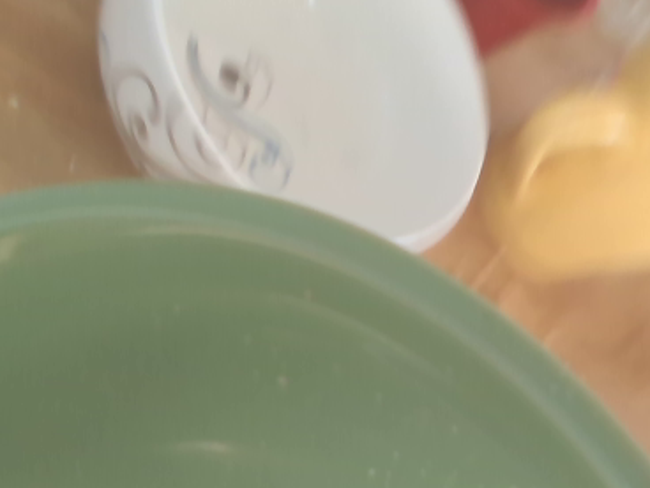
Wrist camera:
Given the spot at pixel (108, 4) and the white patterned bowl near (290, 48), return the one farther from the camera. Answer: white patterned bowl near (290, 48)
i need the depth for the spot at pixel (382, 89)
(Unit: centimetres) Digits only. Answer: 42.5
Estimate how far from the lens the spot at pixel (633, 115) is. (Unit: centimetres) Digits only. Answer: 42.9
